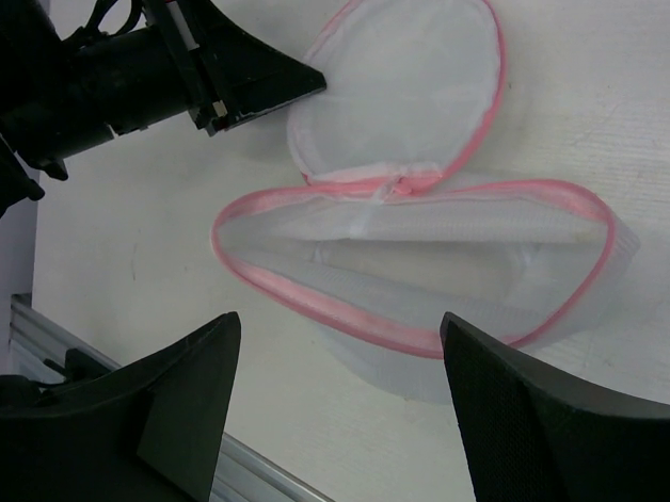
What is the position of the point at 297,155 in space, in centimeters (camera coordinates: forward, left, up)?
(35.4, 3.2, 8.0)

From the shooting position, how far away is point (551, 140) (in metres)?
0.248

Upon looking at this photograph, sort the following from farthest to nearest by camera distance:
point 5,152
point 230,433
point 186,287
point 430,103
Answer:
point 186,287 → point 230,433 → point 430,103 → point 5,152

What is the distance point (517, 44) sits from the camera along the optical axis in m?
0.257

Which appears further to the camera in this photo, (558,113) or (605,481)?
(558,113)

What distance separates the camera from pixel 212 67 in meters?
0.272

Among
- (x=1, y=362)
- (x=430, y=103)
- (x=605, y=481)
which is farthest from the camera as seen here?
(x=1, y=362)

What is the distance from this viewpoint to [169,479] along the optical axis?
0.289ft

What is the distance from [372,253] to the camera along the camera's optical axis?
0.317m

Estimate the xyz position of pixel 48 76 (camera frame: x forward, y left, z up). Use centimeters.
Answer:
(23.7, 16.1, 9.8)

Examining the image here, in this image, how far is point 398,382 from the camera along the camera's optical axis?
306 mm

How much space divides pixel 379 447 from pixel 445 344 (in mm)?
213

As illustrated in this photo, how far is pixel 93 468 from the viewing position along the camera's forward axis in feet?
0.204

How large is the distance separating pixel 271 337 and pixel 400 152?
0.194 metres

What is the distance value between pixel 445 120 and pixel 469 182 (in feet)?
0.148

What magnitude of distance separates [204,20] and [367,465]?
339mm

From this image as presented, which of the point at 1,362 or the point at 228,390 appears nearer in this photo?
the point at 228,390

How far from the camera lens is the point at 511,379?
0.278ft

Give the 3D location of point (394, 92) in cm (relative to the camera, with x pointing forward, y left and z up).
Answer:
(30.4, -4.3, 11.5)

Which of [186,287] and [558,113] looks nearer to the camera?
[558,113]

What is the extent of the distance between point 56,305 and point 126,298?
19.0cm

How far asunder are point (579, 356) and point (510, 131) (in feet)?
0.467

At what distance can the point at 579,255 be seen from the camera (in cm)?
25.3
